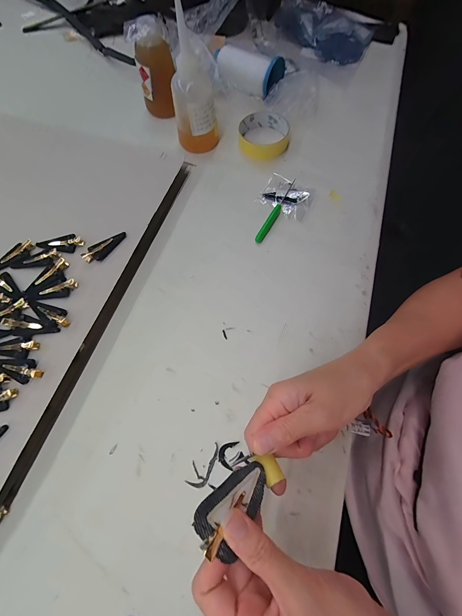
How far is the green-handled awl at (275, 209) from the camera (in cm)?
38.3
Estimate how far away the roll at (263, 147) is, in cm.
43.9
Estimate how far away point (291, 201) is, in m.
0.386
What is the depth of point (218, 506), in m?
0.190
